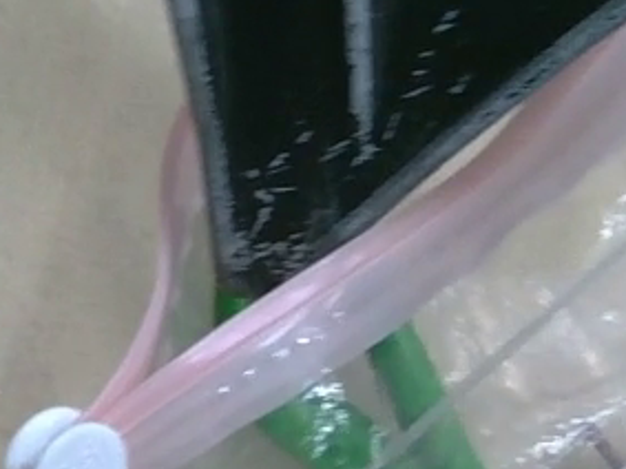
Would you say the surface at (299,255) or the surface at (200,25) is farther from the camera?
surface at (299,255)

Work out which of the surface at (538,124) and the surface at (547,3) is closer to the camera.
surface at (547,3)

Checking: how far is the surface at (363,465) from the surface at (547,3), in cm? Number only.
14.5

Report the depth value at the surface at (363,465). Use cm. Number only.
24.0

